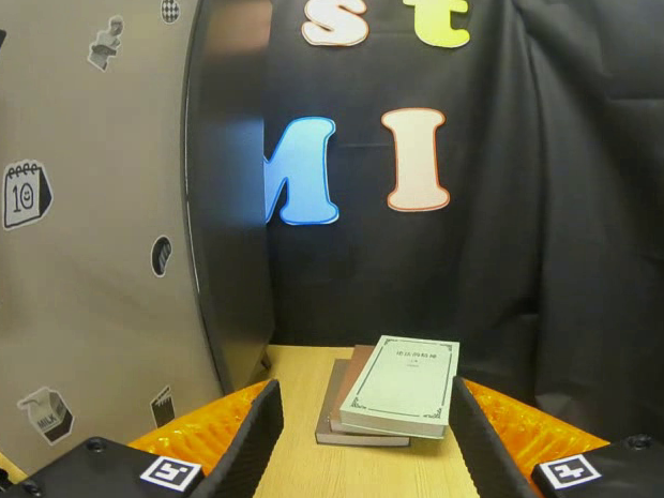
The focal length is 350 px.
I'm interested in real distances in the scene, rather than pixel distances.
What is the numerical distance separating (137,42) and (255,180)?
40.4 centimetres

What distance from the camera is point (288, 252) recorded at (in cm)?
84.1

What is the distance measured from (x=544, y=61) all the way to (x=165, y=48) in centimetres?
80.7

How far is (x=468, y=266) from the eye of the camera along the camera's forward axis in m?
0.78

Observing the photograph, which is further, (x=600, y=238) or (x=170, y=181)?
(x=600, y=238)

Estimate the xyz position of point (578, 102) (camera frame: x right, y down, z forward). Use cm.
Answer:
(53.8, -37.3, 54.3)

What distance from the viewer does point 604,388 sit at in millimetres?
508

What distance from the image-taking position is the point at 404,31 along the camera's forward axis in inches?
28.12

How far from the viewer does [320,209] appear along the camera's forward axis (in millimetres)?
814

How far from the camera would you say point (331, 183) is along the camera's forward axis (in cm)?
80.3

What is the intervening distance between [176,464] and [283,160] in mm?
800

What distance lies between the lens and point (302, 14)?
0.73m

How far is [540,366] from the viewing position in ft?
2.14

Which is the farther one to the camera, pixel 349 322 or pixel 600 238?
pixel 349 322

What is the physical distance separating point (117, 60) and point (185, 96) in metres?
0.15

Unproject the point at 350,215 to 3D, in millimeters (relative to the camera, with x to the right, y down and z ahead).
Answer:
(44, -90, 810)

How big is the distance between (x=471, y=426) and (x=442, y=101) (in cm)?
82.1

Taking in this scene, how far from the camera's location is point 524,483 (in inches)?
2.31

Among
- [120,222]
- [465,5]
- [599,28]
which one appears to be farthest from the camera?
[465,5]

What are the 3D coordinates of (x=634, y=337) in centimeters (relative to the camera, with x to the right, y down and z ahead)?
(60.8, 21.3, 46.8)

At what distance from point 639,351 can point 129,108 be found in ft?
3.03

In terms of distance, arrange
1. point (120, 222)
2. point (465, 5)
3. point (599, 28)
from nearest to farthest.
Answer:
point (120, 222), point (599, 28), point (465, 5)
